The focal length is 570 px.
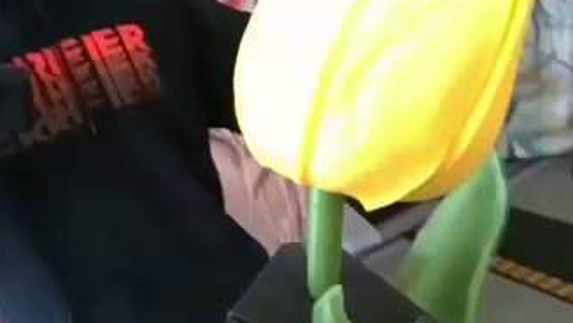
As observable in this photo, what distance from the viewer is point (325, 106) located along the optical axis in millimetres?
86

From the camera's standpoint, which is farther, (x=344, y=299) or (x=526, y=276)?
(x=526, y=276)

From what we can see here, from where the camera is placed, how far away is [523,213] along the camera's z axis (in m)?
3.014

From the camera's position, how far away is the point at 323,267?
0.086 meters

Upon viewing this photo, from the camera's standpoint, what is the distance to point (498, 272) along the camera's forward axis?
2563 millimetres

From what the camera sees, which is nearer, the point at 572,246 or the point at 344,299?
the point at 344,299

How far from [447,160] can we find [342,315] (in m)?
0.028

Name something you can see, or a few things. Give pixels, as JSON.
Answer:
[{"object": "black hoodie", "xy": [62, 127]}]

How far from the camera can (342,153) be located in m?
0.086

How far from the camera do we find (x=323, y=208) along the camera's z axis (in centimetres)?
8.8

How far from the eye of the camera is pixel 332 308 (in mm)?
77

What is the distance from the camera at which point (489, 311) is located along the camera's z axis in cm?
232.4

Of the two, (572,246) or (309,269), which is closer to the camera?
(309,269)

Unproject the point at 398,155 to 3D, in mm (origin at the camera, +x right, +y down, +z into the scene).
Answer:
(16, -1, 85)

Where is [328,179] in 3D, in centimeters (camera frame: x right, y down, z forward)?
(0.6, 0.3, 8.6)

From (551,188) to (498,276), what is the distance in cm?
87.1

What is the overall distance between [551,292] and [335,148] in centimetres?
257.1
